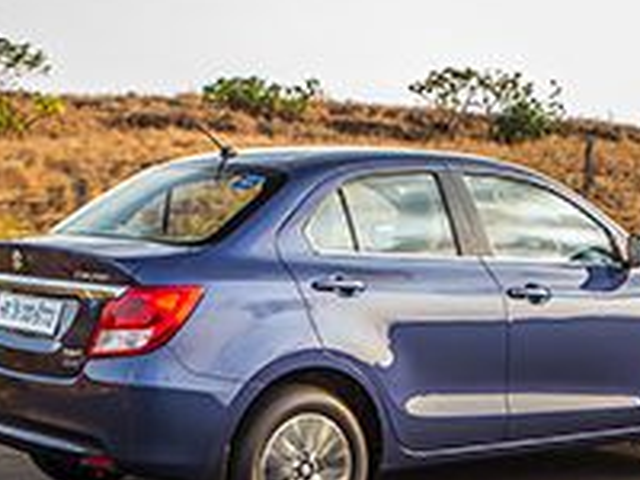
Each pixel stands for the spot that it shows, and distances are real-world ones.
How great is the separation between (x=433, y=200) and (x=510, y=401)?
97 centimetres

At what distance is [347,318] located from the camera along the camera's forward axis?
6535mm

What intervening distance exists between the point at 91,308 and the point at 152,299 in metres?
0.26

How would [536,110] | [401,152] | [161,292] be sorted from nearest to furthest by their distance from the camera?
[161,292]
[401,152]
[536,110]

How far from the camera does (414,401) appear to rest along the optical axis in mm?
6775

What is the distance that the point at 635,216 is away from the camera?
29428 mm

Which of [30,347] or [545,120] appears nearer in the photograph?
[30,347]

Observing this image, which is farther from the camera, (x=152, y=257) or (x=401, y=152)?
(x=401, y=152)

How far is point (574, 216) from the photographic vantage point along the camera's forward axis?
7.69 m

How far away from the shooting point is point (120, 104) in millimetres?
54232

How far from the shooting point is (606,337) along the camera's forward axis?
7494mm

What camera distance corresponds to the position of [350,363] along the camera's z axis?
21.3 feet

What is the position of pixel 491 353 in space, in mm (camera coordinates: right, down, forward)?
(760, 504, 7039)

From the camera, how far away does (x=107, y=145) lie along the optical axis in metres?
35.2

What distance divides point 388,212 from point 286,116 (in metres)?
49.6

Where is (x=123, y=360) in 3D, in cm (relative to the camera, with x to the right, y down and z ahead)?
(-75, 46, 608)

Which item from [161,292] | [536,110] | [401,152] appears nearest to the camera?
[161,292]

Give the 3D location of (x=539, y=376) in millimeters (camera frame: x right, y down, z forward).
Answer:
(1003, 621, 7248)

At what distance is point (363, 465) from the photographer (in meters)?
6.64

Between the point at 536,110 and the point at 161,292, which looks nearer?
the point at 161,292

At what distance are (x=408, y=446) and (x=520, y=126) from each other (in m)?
47.1

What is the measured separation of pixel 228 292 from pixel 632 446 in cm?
361

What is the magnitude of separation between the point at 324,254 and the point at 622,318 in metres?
1.75
